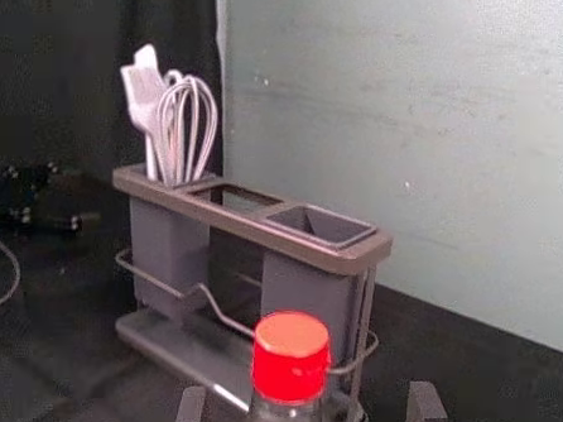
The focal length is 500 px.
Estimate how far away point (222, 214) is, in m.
0.339
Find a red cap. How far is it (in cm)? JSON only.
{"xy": [290, 348], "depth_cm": 18.0}
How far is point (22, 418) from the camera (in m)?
0.369
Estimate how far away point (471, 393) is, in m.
0.428
